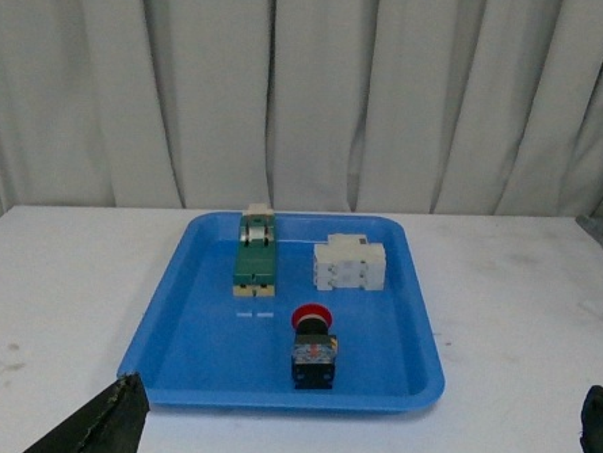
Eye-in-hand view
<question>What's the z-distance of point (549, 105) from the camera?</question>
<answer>67.4 cm</answer>
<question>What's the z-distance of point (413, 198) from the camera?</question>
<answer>75.2 cm</answer>
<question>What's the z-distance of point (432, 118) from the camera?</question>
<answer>68.8 cm</answer>
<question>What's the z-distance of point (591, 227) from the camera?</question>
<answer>72.7 cm</answer>
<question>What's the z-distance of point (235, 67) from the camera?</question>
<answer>66.3 cm</answer>
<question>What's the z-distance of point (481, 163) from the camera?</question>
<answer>72.4 cm</answer>
